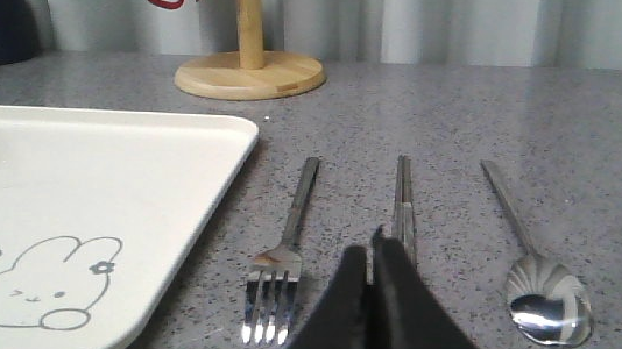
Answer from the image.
**Compared with the right side of the image, does the left side show less or more of the white plate at (106, 194)?
Options: less | more**
more

**Poking the spoon at (546, 298) so it moves away from the image's vertical centre line: right or left side?
Options: left | right**
left

**To back off from the spoon at (546, 298), should the gripper head right or left in the camera's view?
Options: right | left**
left

**Drag the white plate at (106, 194) horizontally toward the nearest side edge of the frame. Which of its sides is at the back, left or right?
Options: right | left**
right

